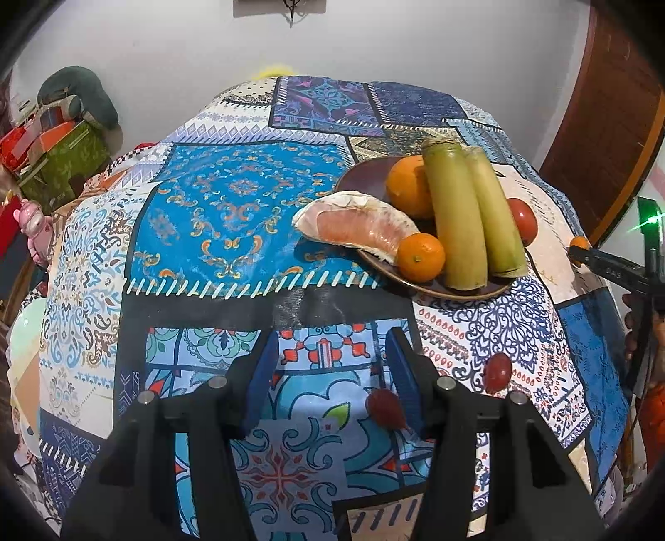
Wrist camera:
Straight-line distance, the small dark red fruit located at (385, 408) to point (319, 50): 1349 mm.
Straight-line distance, point (195, 262) to point (415, 381): 179 mm.
Straight-line distance, point (506, 267) to the brown plate located at (366, 179): 160 mm.
